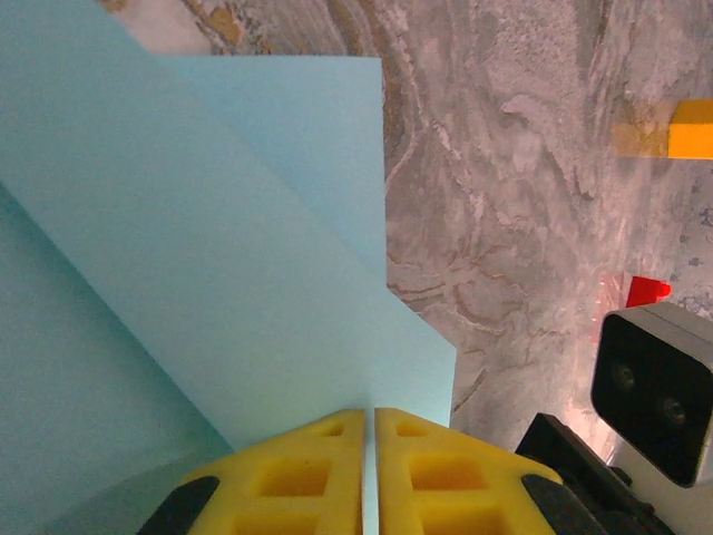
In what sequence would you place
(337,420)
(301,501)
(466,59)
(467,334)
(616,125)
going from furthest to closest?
(616,125) → (467,334) → (466,59) → (337,420) → (301,501)

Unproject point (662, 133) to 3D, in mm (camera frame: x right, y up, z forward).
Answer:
(222, 100, 320)

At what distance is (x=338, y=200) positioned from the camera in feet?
0.30

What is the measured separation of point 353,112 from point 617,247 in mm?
268

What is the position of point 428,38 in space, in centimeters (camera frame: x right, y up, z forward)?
(1.7, 5.7, 10.8)

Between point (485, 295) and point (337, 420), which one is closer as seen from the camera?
point (337, 420)

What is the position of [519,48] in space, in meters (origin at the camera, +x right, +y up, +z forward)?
(0.052, 0.072, 0.142)

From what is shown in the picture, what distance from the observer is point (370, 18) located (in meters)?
0.09

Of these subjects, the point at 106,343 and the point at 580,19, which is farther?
the point at 580,19

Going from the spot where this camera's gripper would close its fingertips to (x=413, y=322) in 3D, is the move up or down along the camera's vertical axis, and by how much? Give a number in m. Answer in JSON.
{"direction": "up", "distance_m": 0.023}

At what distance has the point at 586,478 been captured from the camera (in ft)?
0.51

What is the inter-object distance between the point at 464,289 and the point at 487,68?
6.9 cm

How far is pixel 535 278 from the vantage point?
19.3 cm

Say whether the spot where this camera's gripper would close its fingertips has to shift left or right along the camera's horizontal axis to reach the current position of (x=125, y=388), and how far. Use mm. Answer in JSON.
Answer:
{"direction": "left", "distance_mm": 39}

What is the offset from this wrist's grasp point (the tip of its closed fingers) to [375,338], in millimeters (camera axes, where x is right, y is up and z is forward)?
(2, 20, 0)

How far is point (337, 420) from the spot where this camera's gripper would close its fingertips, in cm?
1.3

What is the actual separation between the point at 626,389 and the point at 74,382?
6.14 inches

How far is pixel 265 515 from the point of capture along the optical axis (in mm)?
58

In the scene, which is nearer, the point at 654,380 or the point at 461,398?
the point at 654,380

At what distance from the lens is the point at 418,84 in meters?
0.11

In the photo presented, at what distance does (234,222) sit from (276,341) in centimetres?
2.3

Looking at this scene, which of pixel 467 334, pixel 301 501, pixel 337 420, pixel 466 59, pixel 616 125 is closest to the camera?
pixel 301 501

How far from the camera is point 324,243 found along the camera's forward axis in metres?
0.08

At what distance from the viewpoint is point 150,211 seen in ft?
0.20

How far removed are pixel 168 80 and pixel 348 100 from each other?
0.04 metres

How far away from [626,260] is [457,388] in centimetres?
23.3

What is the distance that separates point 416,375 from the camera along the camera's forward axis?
0.342ft
